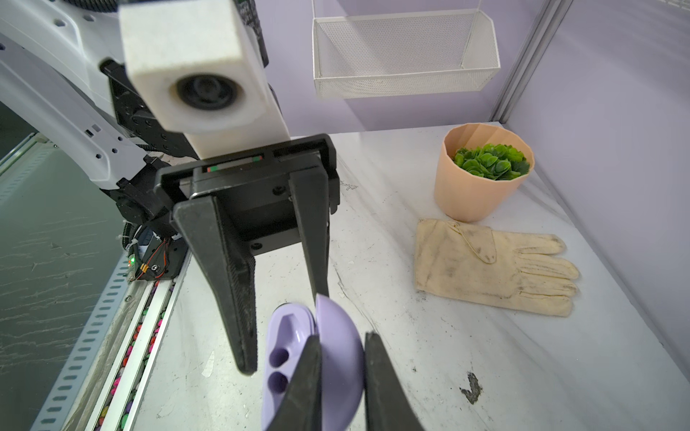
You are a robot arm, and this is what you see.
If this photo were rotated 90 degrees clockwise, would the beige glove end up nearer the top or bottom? bottom
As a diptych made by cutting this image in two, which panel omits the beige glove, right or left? left
